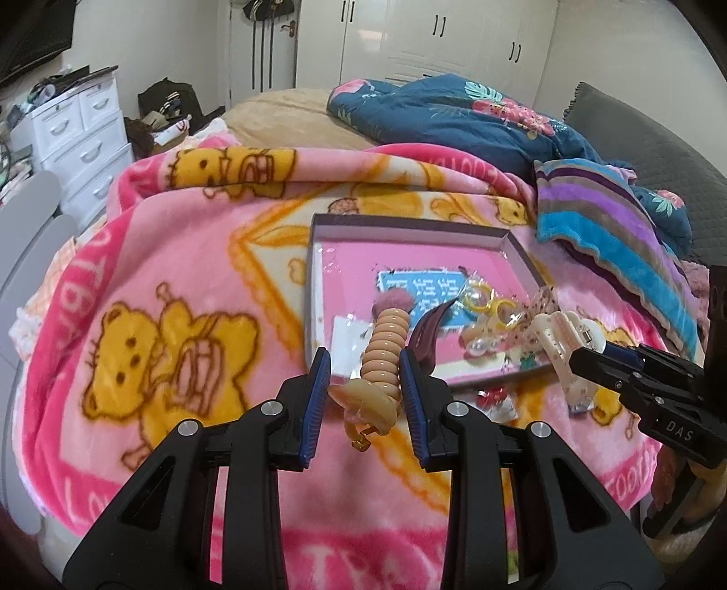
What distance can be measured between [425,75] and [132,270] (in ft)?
8.914

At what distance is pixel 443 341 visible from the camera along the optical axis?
0.287 m

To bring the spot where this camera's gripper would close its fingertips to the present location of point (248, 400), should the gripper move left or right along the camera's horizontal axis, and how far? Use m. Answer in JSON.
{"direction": "left", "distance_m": 0.099}

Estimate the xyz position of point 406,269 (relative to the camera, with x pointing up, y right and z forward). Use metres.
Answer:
(0.026, 0.055, 0.352)

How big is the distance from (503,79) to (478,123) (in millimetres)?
2451

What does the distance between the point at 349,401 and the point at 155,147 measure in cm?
158.5

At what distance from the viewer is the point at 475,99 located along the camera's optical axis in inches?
21.41

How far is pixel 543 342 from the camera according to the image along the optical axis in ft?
0.570

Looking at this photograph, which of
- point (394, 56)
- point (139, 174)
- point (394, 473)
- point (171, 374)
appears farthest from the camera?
point (394, 56)

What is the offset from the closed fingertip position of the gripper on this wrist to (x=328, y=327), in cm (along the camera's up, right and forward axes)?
(-0.3, -3.4, 14.9)

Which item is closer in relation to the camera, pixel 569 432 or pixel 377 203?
pixel 569 432

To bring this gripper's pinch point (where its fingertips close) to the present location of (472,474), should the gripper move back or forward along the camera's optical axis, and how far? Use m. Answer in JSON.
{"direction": "back", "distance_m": 0.077}

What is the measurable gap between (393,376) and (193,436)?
87 mm

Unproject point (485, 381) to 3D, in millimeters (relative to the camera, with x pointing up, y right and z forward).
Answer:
(-82, 110, 225)

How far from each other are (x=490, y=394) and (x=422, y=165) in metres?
0.403

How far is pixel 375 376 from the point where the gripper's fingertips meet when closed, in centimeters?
1.1

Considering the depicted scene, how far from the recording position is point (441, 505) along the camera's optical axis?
17.2 cm

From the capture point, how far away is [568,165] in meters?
0.419

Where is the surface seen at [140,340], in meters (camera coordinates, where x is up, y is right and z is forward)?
(-0.054, -0.238, 0.225)

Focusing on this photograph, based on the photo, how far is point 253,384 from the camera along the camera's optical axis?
229 millimetres

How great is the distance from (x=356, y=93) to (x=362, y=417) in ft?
3.217

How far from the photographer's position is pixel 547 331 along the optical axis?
17.1 cm

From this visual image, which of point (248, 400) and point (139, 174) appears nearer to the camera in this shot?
point (248, 400)

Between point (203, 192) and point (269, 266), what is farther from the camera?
point (203, 192)

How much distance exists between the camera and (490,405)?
0.746 feet

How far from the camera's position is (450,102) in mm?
555

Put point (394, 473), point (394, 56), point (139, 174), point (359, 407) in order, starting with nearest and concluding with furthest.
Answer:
point (359, 407) < point (394, 473) < point (139, 174) < point (394, 56)
